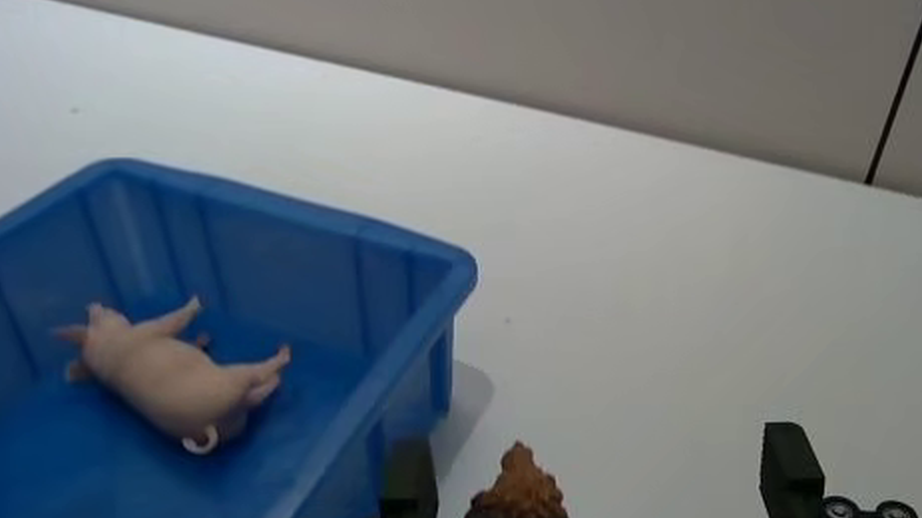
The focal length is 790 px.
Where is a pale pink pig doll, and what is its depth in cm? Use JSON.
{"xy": [196, 401], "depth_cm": 29.2}
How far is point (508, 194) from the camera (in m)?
0.475
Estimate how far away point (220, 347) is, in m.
0.350
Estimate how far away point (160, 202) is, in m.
0.335
